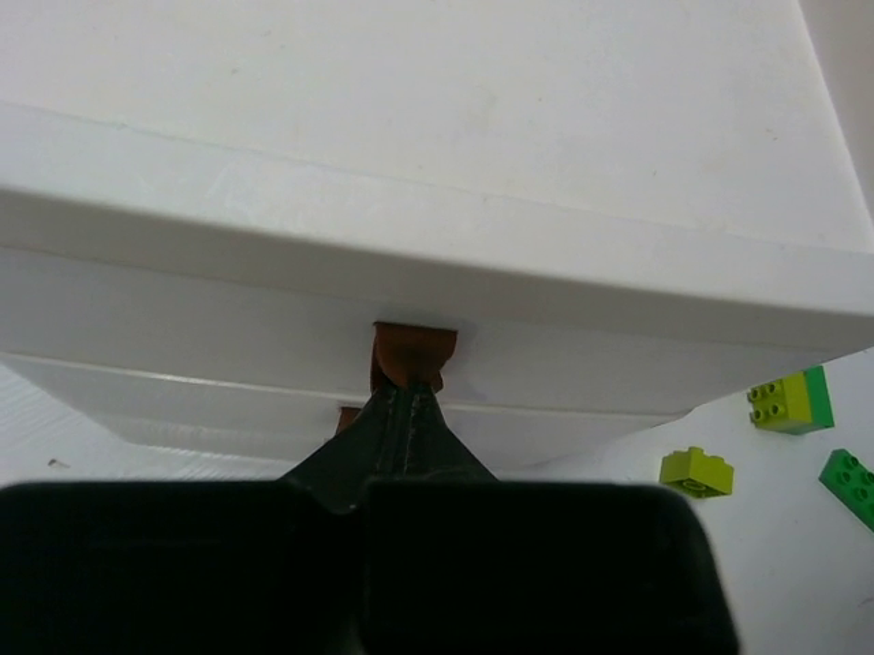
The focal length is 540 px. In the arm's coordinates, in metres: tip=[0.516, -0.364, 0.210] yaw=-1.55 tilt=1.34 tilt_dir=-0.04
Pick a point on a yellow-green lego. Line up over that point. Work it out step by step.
Yellow-green lego: at (697, 474)
Spot straight below the gripper: (407, 392)
Error right in the picture ≈ 0.221 m
Error up in the picture ≈ 0.016 m (as if seen from straight overhead; perspective puts the point's pixel below the landing spot)
Picture right, in the arm's axes = (cos(yaw), sin(yaw)) = (cos(-1.55), sin(-1.55)) = (0.021, -1.000)
Picture up, in the arm's axes = (-sin(yaw), cos(yaw)) = (1.000, 0.021)
Move = error right · picture right + error up · picture up = 0.221 · (0.021, -1.000) + 0.016 · (1.000, 0.021) = (0.021, -0.221) m
Goal = tip + move = (0.516, -0.364) + (0.021, -0.221) = (0.537, -0.585) m
Distance to move = √(0.021² + (-0.221)²) = 0.222 m
Lined up to begin with (within 0.02 m)? 0.222 ≥ 0.02, so no
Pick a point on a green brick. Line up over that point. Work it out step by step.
Green brick: at (844, 476)
Spot straight below the gripper: (407, 392)
Error right in the picture ≈ 0.367 m
Error up in the picture ≈ 0.024 m (as if seen from straight overhead; perspective puts the point's pixel below the landing spot)
Picture right, in the arm's axes = (cos(yaw), sin(yaw)) = (cos(-1.55), sin(-1.55)) = (0.021, -1.000)
Picture up, in the arm's axes = (-sin(yaw), cos(yaw)) = (1.000, 0.021)
Move = error right · picture right + error up · picture up = 0.367 · (0.021, -1.000) + 0.024 · (1.000, 0.021) = (0.032, -0.366) m
Goal = tip + move = (0.516, -0.364) + (0.032, -0.366) = (0.548, -0.730) m
Distance to move = √(0.032² + (-0.366)²) = 0.367 m
Lined up to begin with (within 0.02 m)? 0.367 ≥ 0.02, so no
